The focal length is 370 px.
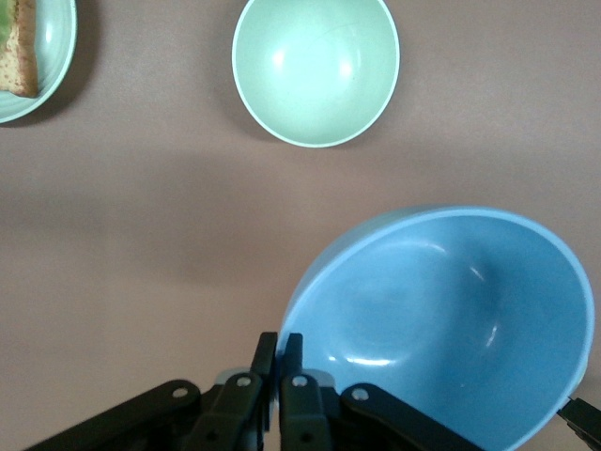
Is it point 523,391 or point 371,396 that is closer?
point 371,396

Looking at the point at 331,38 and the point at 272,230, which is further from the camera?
the point at 272,230

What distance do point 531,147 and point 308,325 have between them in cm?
34.3

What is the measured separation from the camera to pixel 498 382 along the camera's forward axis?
17.8cm

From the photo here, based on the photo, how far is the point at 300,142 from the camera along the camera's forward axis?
1.013ft

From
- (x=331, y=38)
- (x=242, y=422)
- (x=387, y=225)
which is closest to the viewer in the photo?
(x=242, y=422)

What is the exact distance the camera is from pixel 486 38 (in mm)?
345

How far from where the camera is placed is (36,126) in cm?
33.9

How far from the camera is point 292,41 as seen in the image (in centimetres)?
32.4

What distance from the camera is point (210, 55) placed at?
33.3 cm

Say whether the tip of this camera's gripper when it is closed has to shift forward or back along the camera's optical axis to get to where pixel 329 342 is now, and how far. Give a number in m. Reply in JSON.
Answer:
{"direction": "forward", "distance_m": 0.026}

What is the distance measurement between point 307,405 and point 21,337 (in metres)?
0.445

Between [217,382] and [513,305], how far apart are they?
142 millimetres

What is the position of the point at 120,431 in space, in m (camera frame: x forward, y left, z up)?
(0.093, 0.047, -0.052)

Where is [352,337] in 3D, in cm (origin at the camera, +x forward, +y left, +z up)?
(19.5, -2.6, -5.8)

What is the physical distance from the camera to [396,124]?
0.365 metres

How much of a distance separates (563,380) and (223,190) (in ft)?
1.016

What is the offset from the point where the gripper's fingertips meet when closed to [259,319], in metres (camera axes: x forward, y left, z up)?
(0.258, 0.041, -0.043)

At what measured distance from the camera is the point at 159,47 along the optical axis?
12.86 inches

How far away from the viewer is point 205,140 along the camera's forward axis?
1.167 feet

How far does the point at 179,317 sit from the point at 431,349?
11.97 inches

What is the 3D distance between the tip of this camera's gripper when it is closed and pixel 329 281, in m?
0.046

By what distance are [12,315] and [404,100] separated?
1.563 feet

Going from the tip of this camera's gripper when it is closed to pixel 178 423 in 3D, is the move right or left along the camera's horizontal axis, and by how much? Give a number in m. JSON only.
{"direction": "left", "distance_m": 0.026}

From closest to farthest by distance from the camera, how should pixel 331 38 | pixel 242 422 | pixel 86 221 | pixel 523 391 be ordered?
1. pixel 242 422
2. pixel 523 391
3. pixel 331 38
4. pixel 86 221

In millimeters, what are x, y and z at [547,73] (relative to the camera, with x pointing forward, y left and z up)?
(360, -243, 156)

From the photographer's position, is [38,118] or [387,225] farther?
[38,118]
